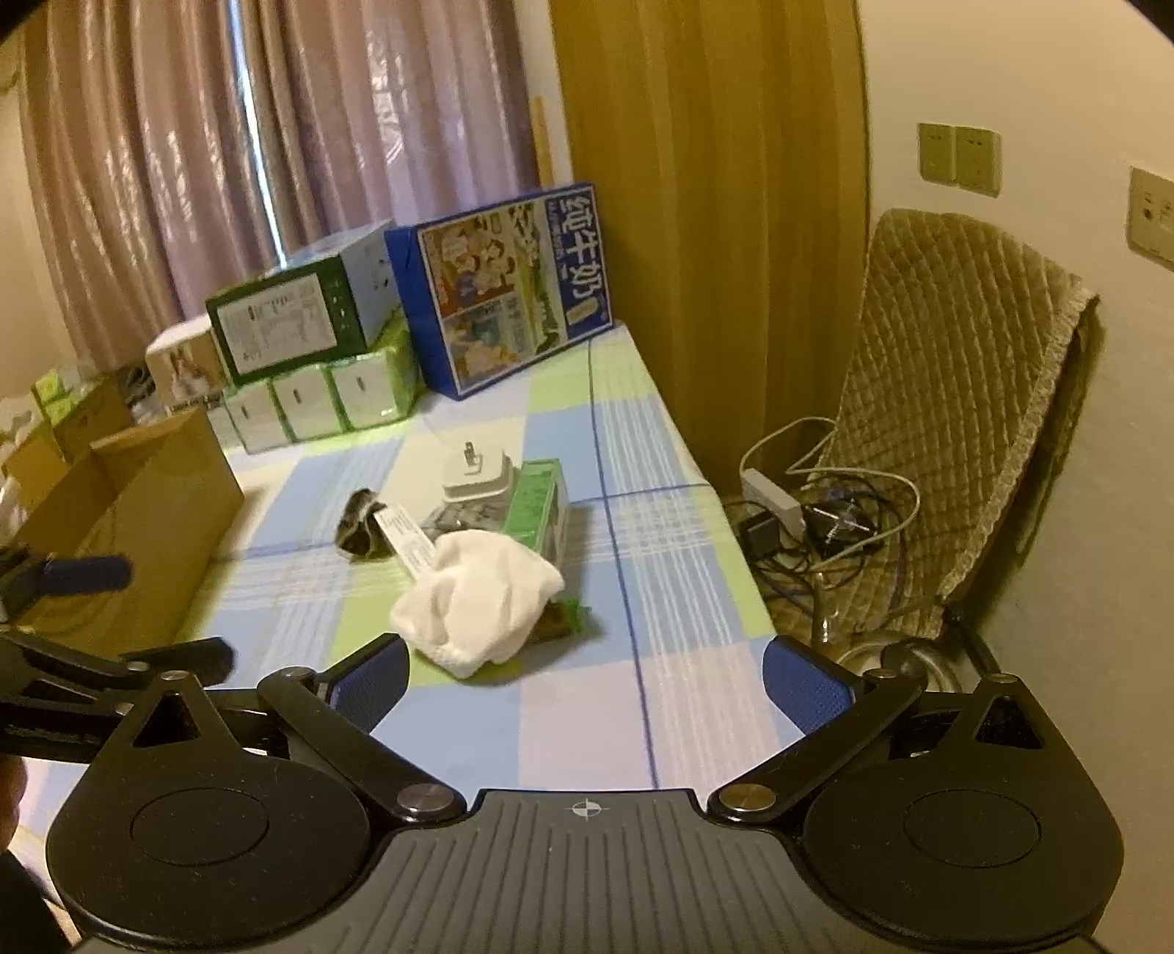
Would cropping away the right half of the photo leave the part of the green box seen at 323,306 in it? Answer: yes
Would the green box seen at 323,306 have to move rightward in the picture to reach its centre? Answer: yes
